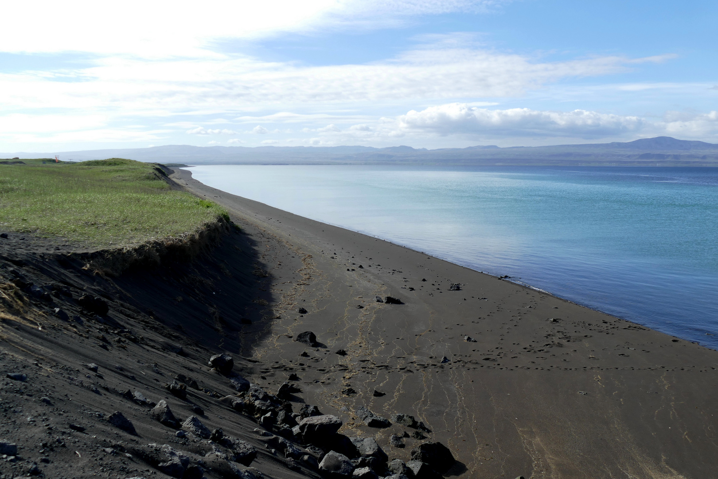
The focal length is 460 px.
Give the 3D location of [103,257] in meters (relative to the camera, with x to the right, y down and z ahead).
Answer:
(-5.40, 0.38, 9.66)

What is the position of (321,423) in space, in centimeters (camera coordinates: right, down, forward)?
(-50, 249, 618)

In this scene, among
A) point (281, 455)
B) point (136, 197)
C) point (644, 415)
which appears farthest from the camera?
point (136, 197)

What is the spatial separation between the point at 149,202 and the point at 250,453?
1639 cm

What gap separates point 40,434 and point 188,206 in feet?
55.5

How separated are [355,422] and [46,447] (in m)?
4.72

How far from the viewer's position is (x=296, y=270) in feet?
55.8

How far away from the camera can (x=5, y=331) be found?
17.1 feet

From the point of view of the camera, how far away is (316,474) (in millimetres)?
5363

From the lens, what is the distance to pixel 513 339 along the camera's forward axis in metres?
11.6

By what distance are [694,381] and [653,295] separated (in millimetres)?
8526

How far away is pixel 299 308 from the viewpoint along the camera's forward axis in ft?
42.1

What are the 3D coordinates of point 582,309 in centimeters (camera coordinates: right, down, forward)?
(702, 220, 1438)

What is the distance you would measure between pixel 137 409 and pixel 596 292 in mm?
16757

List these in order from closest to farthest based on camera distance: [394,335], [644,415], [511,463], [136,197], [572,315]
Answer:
1. [511,463]
2. [644,415]
3. [394,335]
4. [572,315]
5. [136,197]

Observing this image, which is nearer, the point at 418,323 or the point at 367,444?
the point at 367,444

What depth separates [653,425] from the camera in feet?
25.8

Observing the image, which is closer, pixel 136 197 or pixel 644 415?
pixel 644 415

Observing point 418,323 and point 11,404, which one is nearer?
point 11,404

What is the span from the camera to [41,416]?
3812 millimetres

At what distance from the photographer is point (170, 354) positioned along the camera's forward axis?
7828mm

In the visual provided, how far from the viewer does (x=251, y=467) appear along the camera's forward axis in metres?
4.71

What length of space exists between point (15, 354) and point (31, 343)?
48 centimetres
